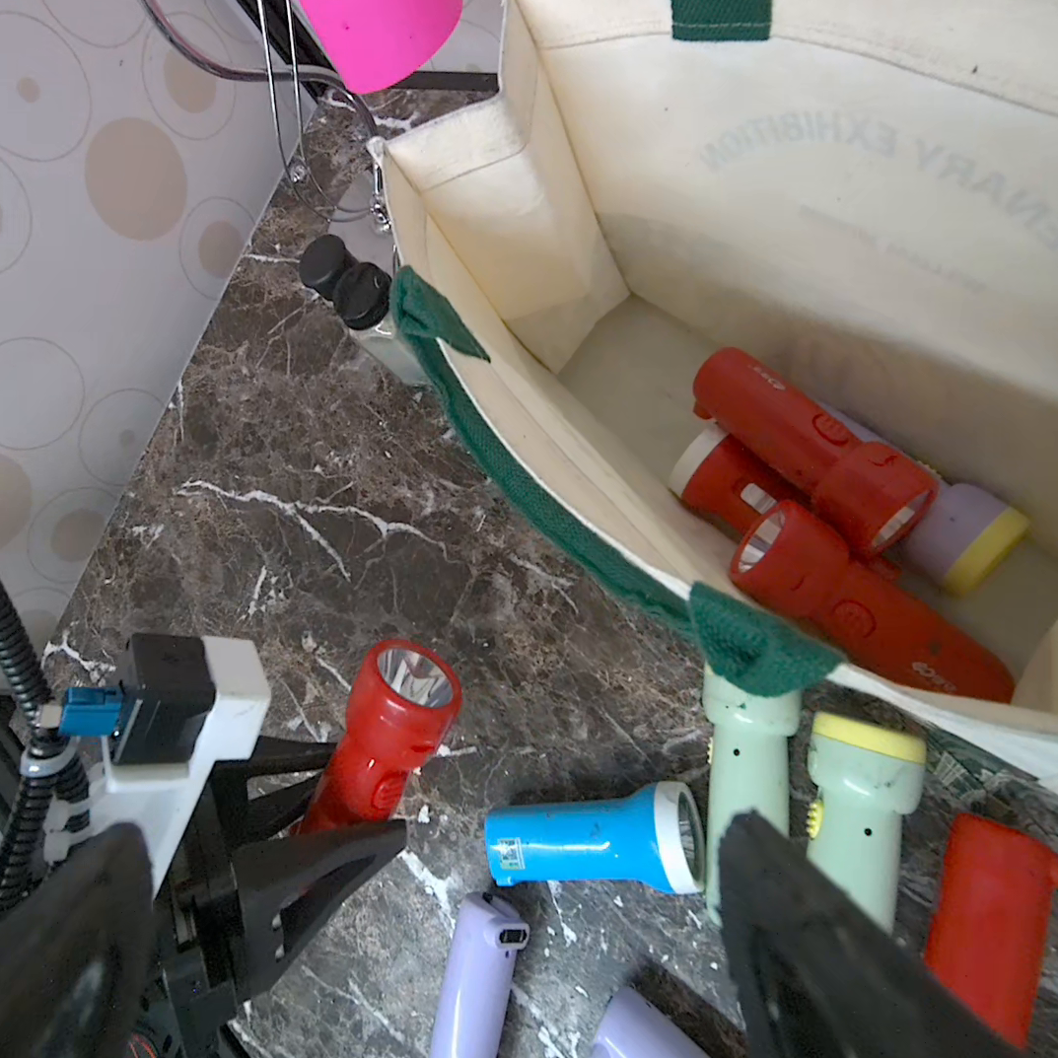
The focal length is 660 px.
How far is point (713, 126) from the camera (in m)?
0.30
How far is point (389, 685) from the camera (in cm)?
26.9
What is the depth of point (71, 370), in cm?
66.1
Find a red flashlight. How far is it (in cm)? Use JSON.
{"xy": [407, 693], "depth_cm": 26.9}
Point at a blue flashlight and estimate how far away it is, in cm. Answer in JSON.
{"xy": [637, 837], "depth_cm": 33.5}
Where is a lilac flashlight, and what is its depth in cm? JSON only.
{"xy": [485, 940], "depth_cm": 36.2}
